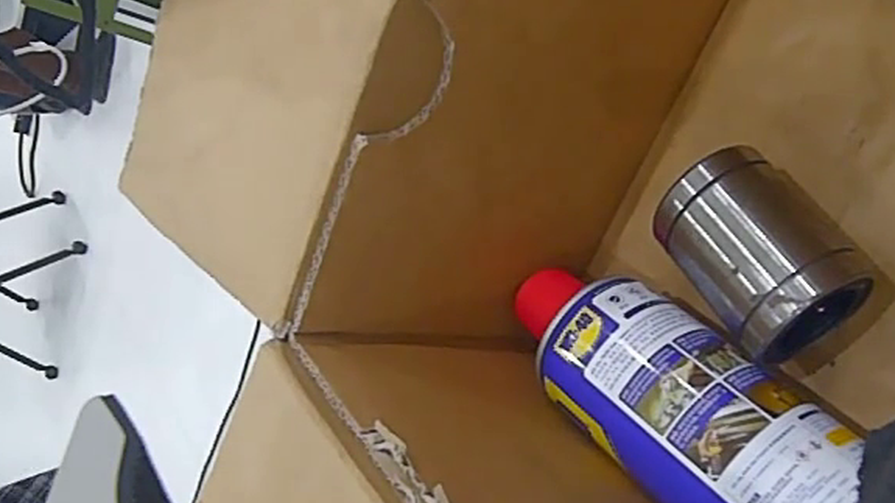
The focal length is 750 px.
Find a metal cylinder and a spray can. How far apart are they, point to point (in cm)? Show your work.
Metal cylinder: at (768, 257), depth ≈ 25.6 cm
Spray can: at (747, 463), depth ≈ 24.7 cm
Offset in the image plane ≈ 7.1 cm
Depth offset = 25.6 − 24.7 = 0.9 cm
Total distance = √(offset in the image plane² + depth offset²) = √(7.1² + 0.9²) = 7.2 cm
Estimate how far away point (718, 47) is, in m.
0.321
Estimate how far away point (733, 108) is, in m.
0.317
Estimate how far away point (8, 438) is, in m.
3.333
